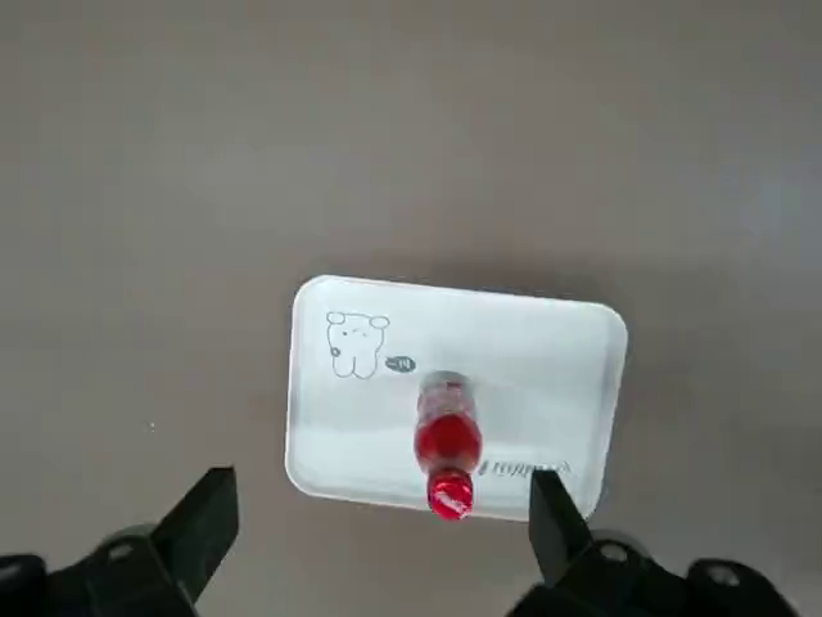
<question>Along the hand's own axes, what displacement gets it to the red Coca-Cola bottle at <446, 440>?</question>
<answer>right by 2.8 cm; down by 6.0 cm; forward by 18.5 cm</answer>
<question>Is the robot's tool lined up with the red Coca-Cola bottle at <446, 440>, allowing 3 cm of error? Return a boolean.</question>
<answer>false</answer>
